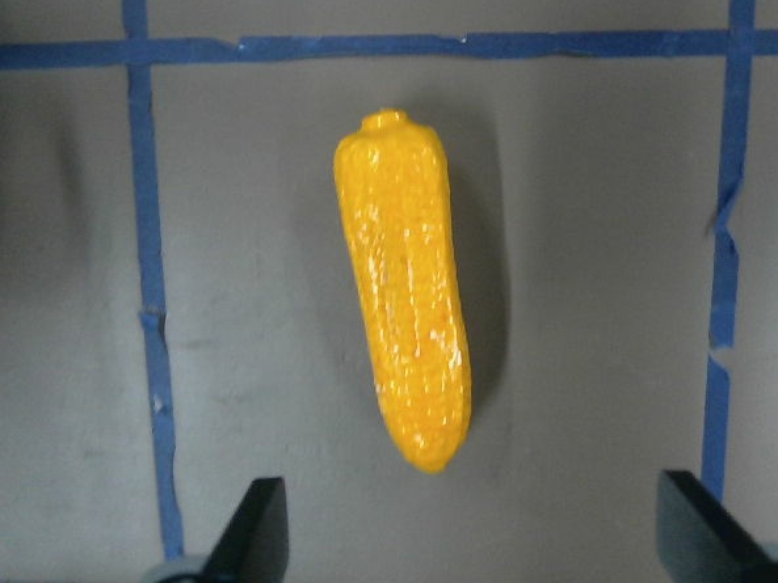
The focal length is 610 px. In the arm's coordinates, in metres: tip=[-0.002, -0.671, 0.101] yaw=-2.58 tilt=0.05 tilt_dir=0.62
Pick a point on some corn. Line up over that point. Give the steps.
Corn: pixel (391, 177)
Going straight down, the gripper lands at: (464, 409)
Error right in the image: about -0.024 m
Error up in the image: about 0.086 m
Image right, in the arm's axes = (cos(yaw), sin(yaw)) = (cos(-2.58), sin(-2.58)) = (-0.846, -0.533)
Image up, in the arm's axes = (-sin(yaw), cos(yaw)) = (0.533, -0.846)
Move = error right * image right + error up * image up = -0.024 * (-0.846, -0.533) + 0.086 * (0.533, -0.846) = (0.066, -0.060) m
New position = tip + move = (-0.002, -0.671) + (0.066, -0.060) = (0.064, -0.731) m
Length of the move = sqrt(0.066^2 + (-0.060)^2) = 0.089 m
Lined up already (within 0.02 m)? 0.089 >= 0.02, so no
